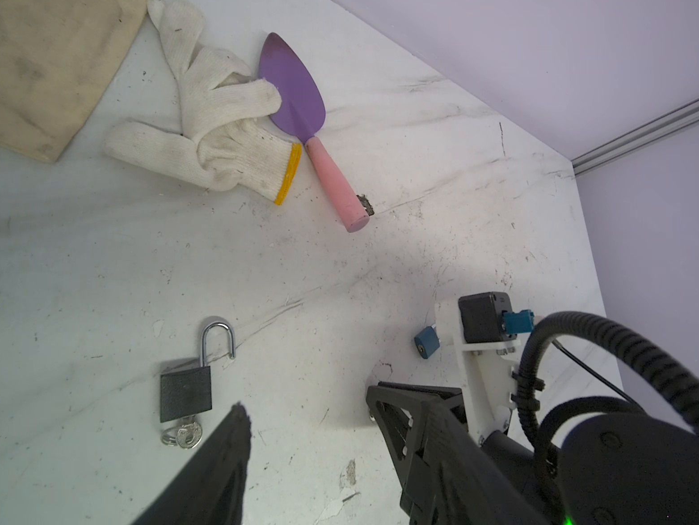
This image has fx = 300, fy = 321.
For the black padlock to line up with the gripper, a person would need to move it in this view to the right.
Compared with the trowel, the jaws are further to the right in the image.
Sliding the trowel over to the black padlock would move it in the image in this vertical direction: down.
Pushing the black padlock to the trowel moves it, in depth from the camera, farther
